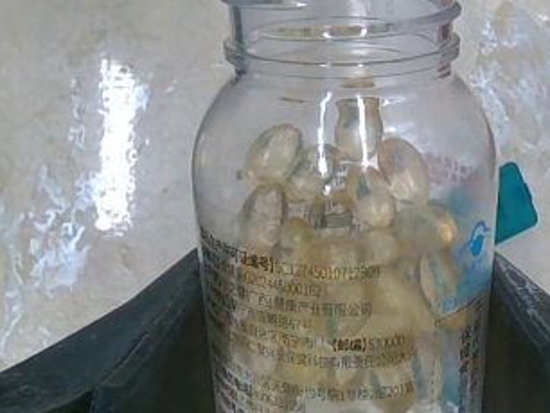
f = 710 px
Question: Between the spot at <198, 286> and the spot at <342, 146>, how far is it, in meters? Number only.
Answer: 0.042

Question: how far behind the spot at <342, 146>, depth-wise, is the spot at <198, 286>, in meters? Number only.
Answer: 0.029

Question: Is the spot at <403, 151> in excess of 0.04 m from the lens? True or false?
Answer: True

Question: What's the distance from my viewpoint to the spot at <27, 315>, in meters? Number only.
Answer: 0.326

